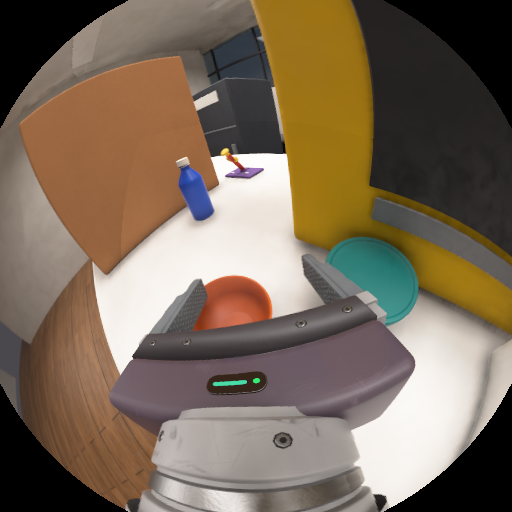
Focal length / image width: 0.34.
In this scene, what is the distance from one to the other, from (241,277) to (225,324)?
6.7 cm

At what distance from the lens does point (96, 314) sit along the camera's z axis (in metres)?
1.225

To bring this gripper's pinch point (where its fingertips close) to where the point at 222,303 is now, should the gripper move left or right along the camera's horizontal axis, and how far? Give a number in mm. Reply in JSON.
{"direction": "left", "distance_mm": 41}

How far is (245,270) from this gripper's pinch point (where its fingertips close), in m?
0.091

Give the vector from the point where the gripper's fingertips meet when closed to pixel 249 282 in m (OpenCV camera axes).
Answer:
(-0.004, 0.008, 0.015)

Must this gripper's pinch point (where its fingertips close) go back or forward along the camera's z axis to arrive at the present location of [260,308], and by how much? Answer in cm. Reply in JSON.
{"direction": "forward", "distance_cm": 2.0}

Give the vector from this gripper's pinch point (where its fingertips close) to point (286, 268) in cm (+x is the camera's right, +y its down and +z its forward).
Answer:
(5.0, -0.4, 7.7)

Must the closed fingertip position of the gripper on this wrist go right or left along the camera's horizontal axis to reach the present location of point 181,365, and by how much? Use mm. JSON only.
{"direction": "left", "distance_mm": 24}

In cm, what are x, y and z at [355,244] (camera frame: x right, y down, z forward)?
(12.0, -1.4, 18.3)

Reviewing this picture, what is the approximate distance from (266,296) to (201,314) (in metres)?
0.089

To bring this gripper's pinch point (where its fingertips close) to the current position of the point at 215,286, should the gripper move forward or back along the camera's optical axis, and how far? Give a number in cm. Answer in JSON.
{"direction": "forward", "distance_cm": 2.5}

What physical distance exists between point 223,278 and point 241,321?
0.060m

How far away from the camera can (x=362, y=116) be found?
10.3 centimetres

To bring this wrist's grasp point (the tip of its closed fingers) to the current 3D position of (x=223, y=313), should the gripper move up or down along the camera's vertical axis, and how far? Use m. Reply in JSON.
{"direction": "down", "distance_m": 0.053}

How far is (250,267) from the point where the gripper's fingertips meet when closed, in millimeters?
93

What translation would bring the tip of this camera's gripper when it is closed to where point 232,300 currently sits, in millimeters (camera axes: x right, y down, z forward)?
(-28, 36, 38)

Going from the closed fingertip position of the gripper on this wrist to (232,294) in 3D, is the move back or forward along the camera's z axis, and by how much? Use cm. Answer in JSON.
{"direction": "forward", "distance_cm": 3.7}

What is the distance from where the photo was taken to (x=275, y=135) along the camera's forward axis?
4.219 ft

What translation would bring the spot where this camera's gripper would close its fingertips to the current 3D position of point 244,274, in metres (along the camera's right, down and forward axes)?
(-0.015, 0.006, 0.085)

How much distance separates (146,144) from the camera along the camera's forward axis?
12.42 inches
